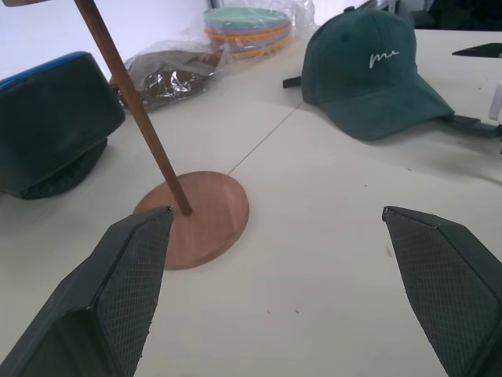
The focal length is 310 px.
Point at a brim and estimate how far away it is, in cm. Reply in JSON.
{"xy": [375, 115], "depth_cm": 40.3}
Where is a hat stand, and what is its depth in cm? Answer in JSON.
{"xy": [209, 199], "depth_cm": 35.6}
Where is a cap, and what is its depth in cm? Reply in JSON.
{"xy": [359, 75], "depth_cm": 41.9}
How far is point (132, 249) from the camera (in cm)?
7.0
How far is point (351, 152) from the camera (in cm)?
39.4
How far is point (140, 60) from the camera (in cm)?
57.5
